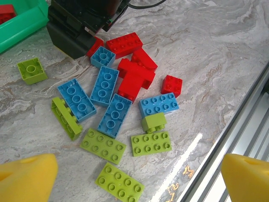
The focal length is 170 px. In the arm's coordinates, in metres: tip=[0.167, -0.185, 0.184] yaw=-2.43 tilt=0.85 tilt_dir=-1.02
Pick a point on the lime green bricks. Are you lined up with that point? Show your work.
Lime green bricks: pixel (150, 144)
Spot straight below the gripper: (118, 167)
Gap right in the image ≈ 0.049 m
Gap up in the image ≈ 0.034 m
Image right, in the arm's axes = (cos(yaw), sin(yaw)) = (cos(-2.43), sin(-2.43)) = (-0.757, -0.653)
Image up, in the arm's axes = (-sin(yaw), cos(yaw)) = (0.653, -0.757)
Move = gap right × image right + gap up × image up = 0.049 × (-0.757, -0.653) + 0.034 × (0.653, -0.757) = (-0.015, -0.058) m
Target = tip + move = (0.167, -0.185) + (-0.015, -0.058) = (0.152, -0.243) m
Length of the move = √((-0.015)² + (-0.058)²) = 0.060 m
Lined up (within 0.02 m)? 0.060 ≥ 0.02, so no
